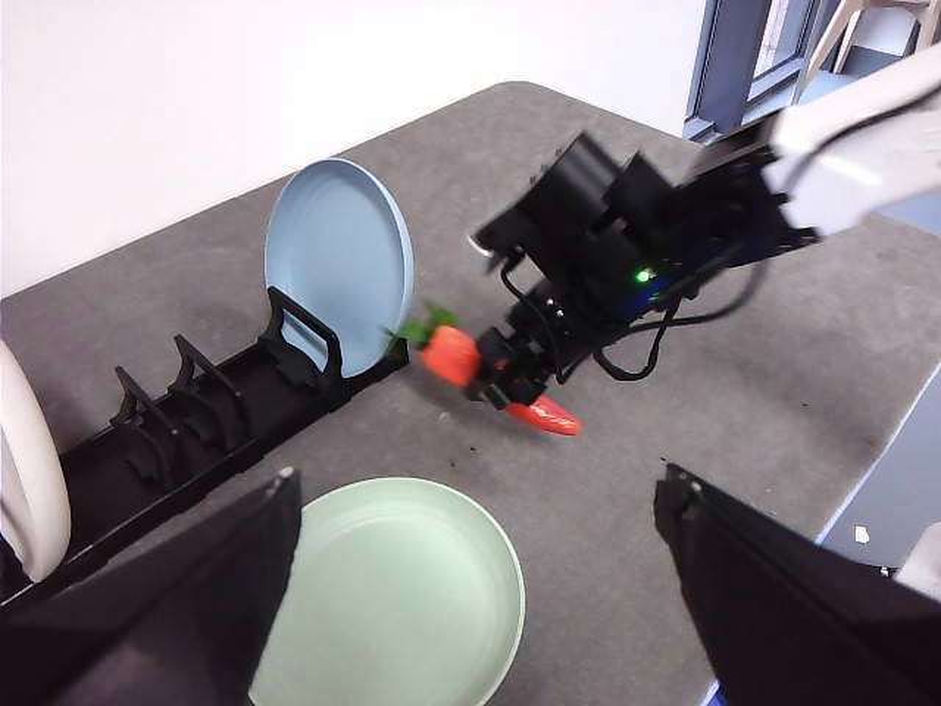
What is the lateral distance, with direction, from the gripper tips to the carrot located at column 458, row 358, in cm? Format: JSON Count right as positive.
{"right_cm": -1.9}
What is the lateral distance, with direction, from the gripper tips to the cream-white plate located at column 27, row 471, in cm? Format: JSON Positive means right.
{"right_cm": -26.7}
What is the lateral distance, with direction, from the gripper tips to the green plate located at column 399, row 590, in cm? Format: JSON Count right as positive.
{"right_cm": -6.0}
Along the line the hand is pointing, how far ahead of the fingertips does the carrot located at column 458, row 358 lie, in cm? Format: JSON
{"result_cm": 38.3}
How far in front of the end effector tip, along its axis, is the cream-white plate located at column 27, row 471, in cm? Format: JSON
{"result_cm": 23.1}
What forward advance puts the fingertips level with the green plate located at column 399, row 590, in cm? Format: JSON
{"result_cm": 28.5}
